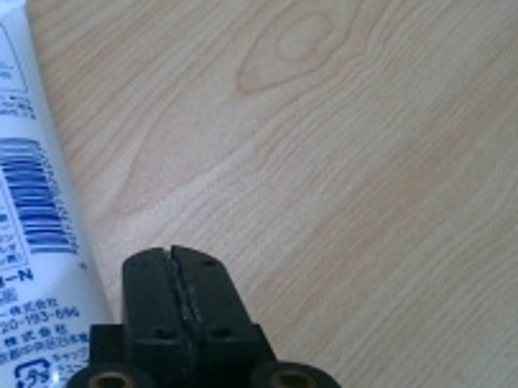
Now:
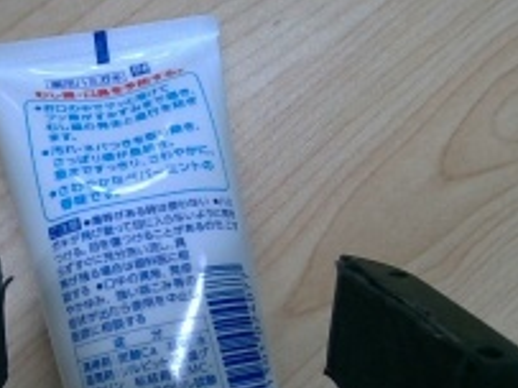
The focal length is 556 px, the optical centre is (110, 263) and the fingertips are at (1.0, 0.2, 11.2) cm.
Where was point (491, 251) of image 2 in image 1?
[295, 144]
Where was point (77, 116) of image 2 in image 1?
out of view
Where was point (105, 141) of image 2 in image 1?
out of view
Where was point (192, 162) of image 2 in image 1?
out of view
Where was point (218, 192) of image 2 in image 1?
[15, 92]
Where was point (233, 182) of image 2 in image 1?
[40, 99]
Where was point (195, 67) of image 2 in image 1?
[1, 20]
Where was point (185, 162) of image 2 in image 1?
out of view
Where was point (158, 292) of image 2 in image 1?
out of view
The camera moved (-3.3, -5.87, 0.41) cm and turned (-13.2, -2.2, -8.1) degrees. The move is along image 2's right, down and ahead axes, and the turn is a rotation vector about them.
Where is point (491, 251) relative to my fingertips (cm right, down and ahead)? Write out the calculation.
Match in image 1: (295, 144)
Lens distortion: small
Without the rotation = (295, 144) rotated by (13.2, 2.2, 8.1) degrees = (360, 31)
Parallax in y = 31 - 251 = -220 px
Pixels from centre = 31 - 263 = -232 px
Depth = (focal length * move down - pixels from centre * move ahead) / parallax = (556 * (-5.87) - (-232) * 0.41) / (-220) = (-3263.72 - (-95.12)) / (-220) = -3168.6 / (-220) = 14.4 cm
Right of the camera = (x - centre x) * depth / focal length = (491 - 110) * 14.4 / 556 = 9.9 cm
Down from the camera = (y - centre y) * depth / focal length = (251 - 263) * 14.4 / 556 = -0.3 cm
Offset = (right, down, depth) - fingertips = (9.9, -0.3, 14.4) - (1.0, 0.2, 11.2) = (8.9, -0.5, 3.2) cm
Between the fingers? no
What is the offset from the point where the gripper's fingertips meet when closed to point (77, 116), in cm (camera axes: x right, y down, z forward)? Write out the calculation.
Match in image 1: out of view, so can't triangulate
Depth ≈ 12.6 cm
Right of the camera = (x - centre x) * depth / focal length = (77 - 110) * 12.6 / 556 = -0.7 cm
Down from the camera = (y - centre y) * depth / focal length = (116 - 263) * 12.6 / 556 = -3.3 cm
Offset = (right, down, depth) - fingertips = (-0.7, -3.3, 12.6) - (1.0, 0.2, 11.2) = (-1.7, -3.5, 1.4) cm
Between the fingers? no
